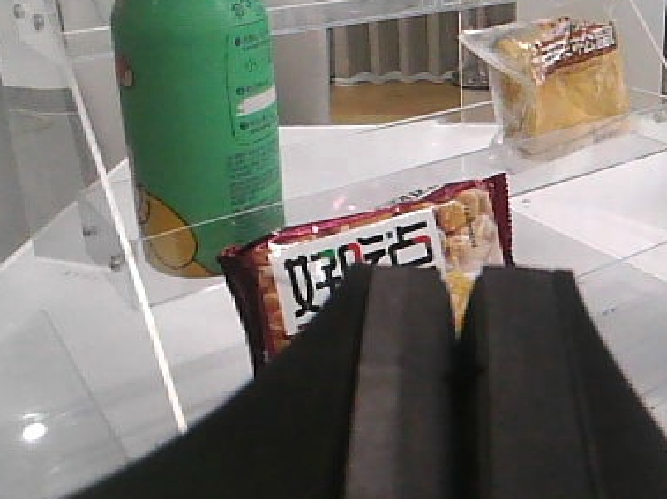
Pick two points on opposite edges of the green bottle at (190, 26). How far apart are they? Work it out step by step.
Real span ≈ 6.4 cm
Opposite edges: (111, 37), (267, 17)
Apparent span = √((267 - 111)² + (37 - 17)²) = 157 px
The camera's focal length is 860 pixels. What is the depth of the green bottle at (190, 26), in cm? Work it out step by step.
Depth = focal length × real span / apparent span = 860 × 6.4 / 157 = 35.1 cm
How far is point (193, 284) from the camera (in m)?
0.38
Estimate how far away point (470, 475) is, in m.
0.07
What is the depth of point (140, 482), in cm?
6.6
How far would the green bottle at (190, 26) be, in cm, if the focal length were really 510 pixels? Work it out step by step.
Depth = focal length × real span / apparent span = 510 × 6.4 / 157 = 20.8 cm
